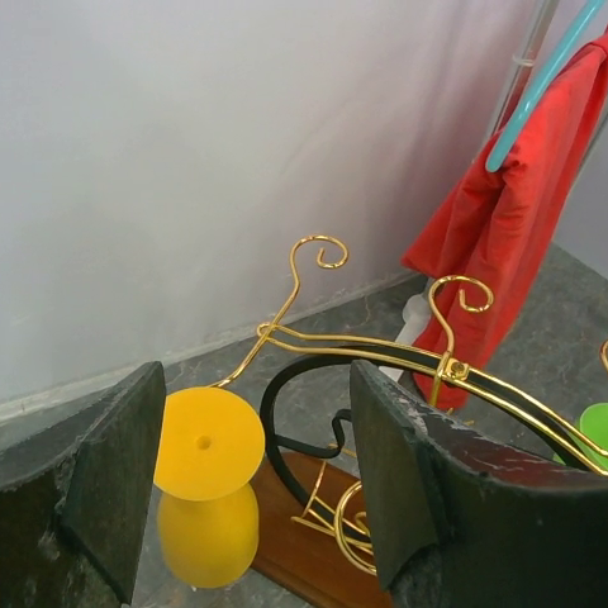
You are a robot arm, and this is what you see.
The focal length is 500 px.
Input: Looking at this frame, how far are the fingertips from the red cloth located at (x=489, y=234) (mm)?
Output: 372 millimeters
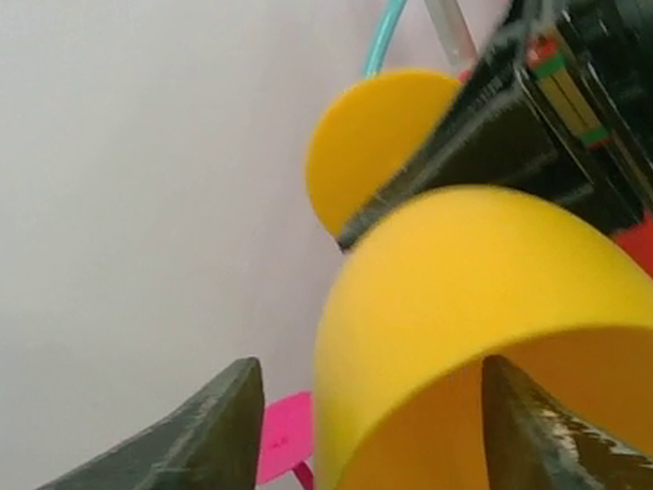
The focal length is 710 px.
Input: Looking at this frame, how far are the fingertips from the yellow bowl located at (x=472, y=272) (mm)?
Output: 33 millimeters
